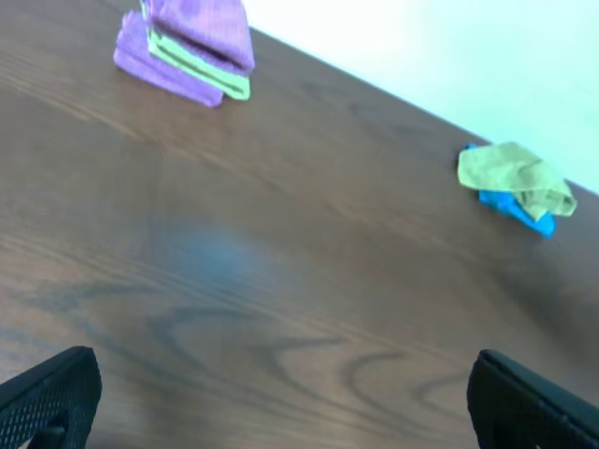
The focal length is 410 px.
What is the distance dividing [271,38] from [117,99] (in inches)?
13.23

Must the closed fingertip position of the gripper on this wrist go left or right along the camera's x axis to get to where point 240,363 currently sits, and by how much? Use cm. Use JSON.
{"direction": "left", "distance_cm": 5.4}

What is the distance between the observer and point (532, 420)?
73mm

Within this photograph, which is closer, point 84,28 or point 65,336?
point 65,336

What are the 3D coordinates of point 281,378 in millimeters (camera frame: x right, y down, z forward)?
(-19, 157, 412)

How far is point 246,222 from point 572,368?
1.762ft

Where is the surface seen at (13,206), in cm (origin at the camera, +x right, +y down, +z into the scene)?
(-27.7, -1.8, 37.6)

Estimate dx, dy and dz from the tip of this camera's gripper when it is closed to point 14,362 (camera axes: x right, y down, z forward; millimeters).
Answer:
(-228, 79, 222)

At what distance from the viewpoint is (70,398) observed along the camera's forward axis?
82 mm

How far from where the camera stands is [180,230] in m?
0.45

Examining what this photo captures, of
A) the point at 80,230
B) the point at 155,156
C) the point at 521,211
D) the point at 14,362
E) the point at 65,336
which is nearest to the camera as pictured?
the point at 14,362

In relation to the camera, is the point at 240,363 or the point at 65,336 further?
the point at 240,363

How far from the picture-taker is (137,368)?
356mm

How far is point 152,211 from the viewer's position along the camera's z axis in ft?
1.45

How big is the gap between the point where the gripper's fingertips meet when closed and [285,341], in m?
0.35

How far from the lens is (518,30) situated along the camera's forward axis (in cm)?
74.7

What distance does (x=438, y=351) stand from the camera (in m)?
0.52

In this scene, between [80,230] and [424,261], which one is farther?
[424,261]

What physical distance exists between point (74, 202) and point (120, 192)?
48mm

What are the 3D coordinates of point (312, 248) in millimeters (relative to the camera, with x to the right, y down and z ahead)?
(16, 31, 516)

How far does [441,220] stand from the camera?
26.17 inches

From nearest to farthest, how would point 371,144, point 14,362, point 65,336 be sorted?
point 14,362, point 65,336, point 371,144

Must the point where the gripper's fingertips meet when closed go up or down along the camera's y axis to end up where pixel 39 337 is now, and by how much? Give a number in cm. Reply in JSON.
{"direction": "down", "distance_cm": 6.3}

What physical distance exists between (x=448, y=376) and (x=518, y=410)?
481 mm

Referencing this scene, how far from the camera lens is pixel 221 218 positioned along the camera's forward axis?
47.7 cm

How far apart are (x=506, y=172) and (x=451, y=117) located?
19.7 centimetres

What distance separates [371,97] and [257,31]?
0.24 meters
